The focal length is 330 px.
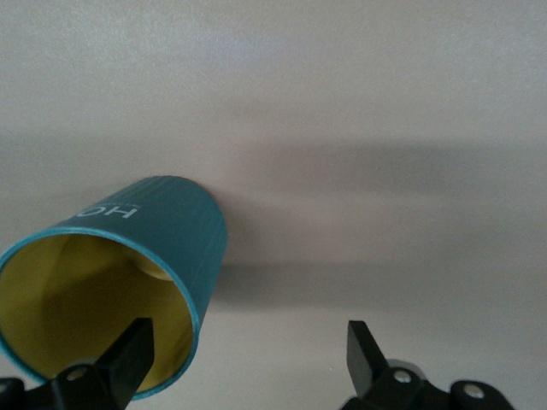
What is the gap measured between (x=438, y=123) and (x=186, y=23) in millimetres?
155

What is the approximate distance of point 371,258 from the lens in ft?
0.73

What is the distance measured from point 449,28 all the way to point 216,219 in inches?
6.69

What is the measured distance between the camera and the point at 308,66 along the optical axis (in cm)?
18.7

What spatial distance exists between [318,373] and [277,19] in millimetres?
246

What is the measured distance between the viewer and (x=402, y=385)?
9.9 centimetres

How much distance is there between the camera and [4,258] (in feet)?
0.40

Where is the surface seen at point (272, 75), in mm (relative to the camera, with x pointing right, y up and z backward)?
(-2, 75, -189)

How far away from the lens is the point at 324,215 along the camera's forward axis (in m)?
0.21

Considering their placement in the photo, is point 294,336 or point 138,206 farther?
point 294,336

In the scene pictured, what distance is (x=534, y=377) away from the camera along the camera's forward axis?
0.834 feet

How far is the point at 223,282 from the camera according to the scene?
231 mm

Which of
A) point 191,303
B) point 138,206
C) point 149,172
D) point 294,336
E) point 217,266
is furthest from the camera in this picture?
point 294,336

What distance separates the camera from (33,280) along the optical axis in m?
0.15

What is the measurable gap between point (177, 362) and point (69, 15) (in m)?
0.19

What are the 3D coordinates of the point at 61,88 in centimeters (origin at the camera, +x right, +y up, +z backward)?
(-12.6, 6.9, -19.2)

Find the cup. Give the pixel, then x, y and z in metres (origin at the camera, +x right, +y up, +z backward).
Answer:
(161, 248), at (-0.044, -0.016, -0.129)

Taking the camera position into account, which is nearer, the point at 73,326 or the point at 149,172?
the point at 73,326
